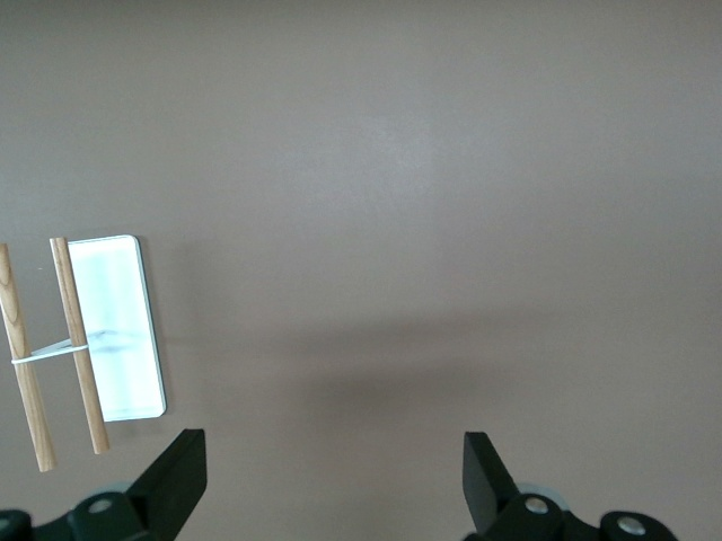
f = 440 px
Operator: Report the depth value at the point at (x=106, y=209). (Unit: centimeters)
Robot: Looks like 55.3 centimeters.
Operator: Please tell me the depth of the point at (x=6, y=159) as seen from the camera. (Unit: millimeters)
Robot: It's about 553 millimeters away.
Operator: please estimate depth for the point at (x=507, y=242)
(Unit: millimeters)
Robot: 529 millimeters.
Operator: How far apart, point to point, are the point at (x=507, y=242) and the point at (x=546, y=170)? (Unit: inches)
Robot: Around 3.8 inches.
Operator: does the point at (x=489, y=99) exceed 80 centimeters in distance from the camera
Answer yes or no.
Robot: No
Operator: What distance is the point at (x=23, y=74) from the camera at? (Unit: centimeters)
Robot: Looks like 53.9 centimeters.
